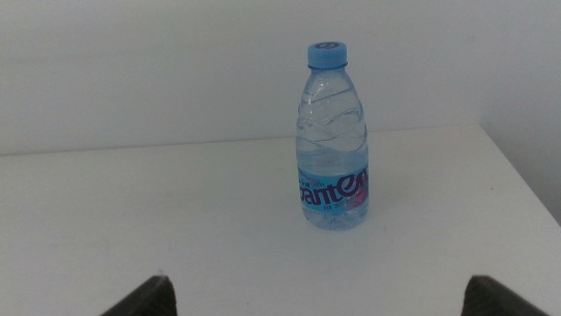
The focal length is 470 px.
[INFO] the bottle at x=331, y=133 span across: 0.060 m
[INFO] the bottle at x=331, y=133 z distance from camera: 0.391 m
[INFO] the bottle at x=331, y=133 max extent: 0.165 m
